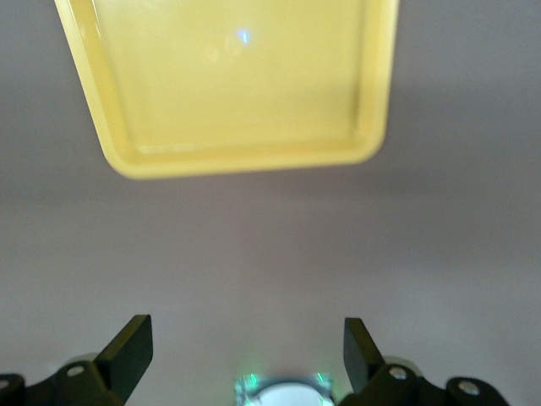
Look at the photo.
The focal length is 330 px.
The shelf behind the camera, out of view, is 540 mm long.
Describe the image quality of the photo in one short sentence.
The photo is somewhat soft and dimly lit, with a slightly grainy look.
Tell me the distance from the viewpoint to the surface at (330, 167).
43.5 cm
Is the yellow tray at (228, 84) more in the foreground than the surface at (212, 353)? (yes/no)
yes
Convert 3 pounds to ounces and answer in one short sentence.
Three pounds is 48 ounces.
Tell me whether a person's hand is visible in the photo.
No, no hand is visible.
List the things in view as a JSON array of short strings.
["yellow tray", "grey surface", "two black gripper fingers", "rounded white object with green glints"]
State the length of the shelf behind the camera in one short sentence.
The shelf is 540 mm long.
